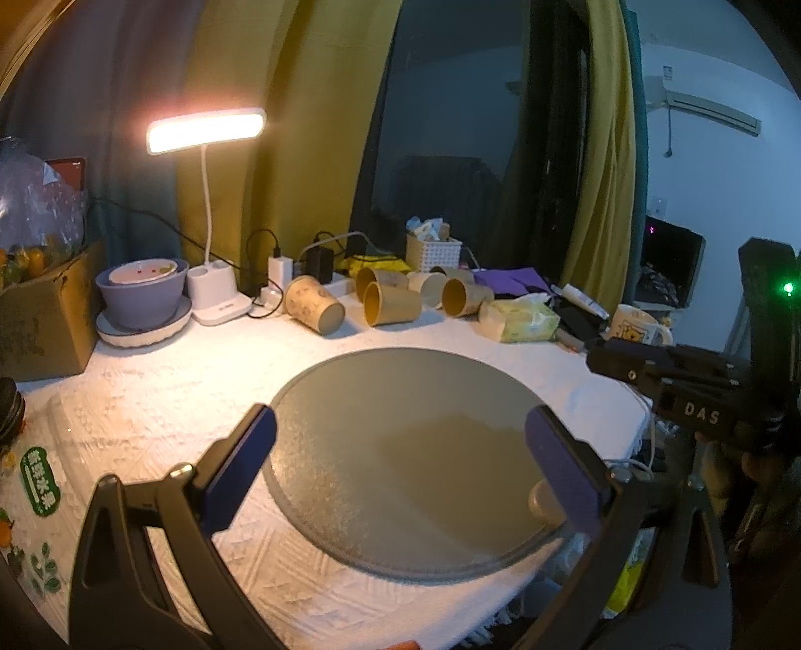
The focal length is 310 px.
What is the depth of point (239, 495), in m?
0.075
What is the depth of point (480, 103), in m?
0.798
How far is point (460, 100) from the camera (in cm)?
73.9
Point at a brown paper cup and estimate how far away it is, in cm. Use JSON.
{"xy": [310, 303], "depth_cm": 43.6}
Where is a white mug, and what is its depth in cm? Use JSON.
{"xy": [635, 326], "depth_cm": 44.8}
